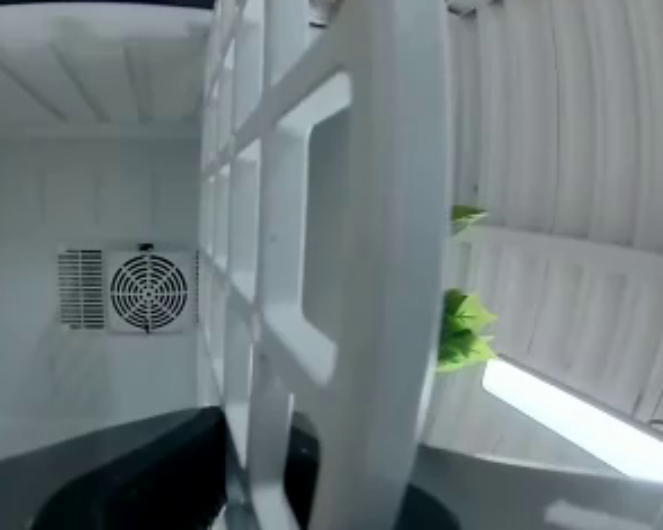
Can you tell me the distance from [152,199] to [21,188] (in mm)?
91

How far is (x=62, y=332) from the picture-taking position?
0.180 metres

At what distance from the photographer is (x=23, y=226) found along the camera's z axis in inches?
6.36

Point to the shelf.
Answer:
(330, 131)

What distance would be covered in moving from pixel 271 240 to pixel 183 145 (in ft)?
0.554

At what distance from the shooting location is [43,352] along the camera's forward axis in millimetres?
176

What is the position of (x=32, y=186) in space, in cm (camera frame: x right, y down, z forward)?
(-18.8, -5.1, 16.1)

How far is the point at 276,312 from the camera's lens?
70mm

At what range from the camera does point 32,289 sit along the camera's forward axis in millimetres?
169

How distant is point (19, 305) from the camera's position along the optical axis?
0.543 feet

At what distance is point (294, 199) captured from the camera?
69 mm

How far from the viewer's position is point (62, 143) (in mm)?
164

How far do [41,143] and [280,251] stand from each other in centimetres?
20.6

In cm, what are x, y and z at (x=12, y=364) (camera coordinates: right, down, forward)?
(-21.5, 7.5, 16.7)
